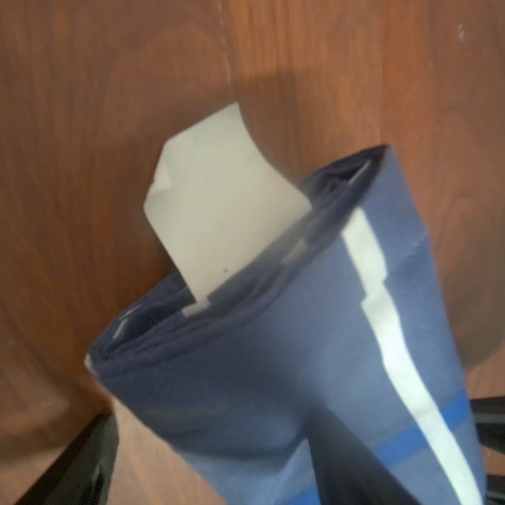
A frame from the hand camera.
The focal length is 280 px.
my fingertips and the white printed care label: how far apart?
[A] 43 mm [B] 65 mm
B
